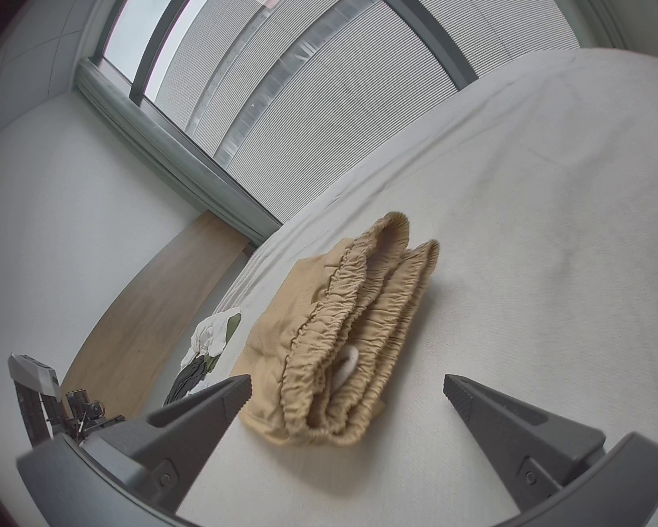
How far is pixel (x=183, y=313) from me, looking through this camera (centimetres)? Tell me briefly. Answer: The distance between the lens and pixel (x=183, y=313) is 95.6 centimetres.
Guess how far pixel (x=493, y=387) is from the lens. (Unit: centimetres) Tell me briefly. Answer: The depth of pixel (x=493, y=387) is 6.8 centimetres.
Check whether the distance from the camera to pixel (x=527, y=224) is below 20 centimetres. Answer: yes
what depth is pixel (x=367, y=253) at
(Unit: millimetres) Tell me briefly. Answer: The z-distance from the camera to pixel (x=367, y=253) is 127 millimetres.
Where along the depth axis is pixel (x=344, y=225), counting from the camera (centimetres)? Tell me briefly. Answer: The camera sees pixel (x=344, y=225) at a depth of 38.3 centimetres.
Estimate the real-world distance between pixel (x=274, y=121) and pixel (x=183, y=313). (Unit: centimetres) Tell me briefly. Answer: Measured in 3D, the distance from pixel (x=274, y=121) to pixel (x=183, y=313) is 114.1 centimetres.
